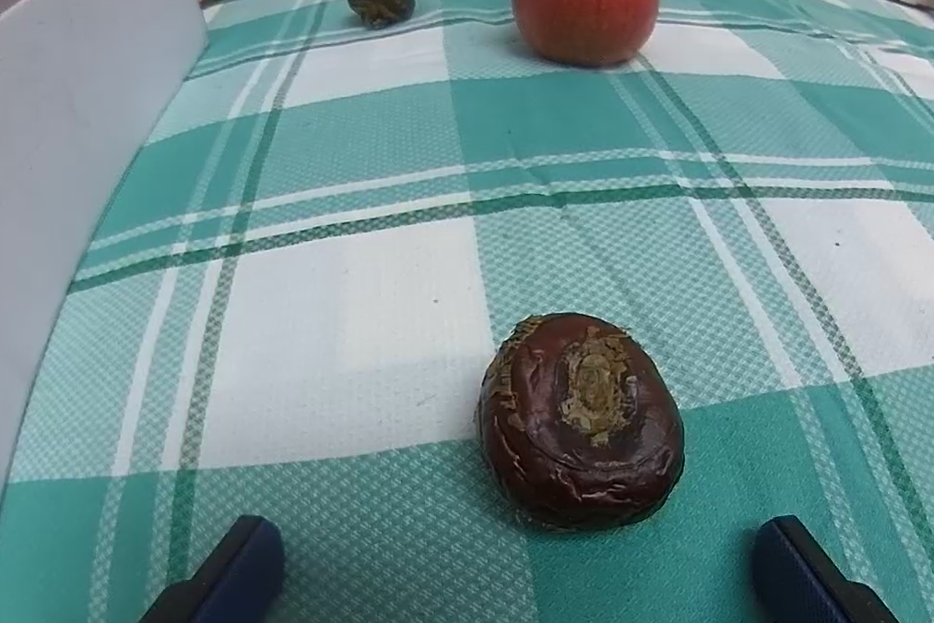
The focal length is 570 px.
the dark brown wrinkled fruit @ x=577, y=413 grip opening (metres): 0.038
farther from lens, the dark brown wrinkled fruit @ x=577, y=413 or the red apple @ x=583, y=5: red apple
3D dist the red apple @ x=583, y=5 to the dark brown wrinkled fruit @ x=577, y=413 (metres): 0.191
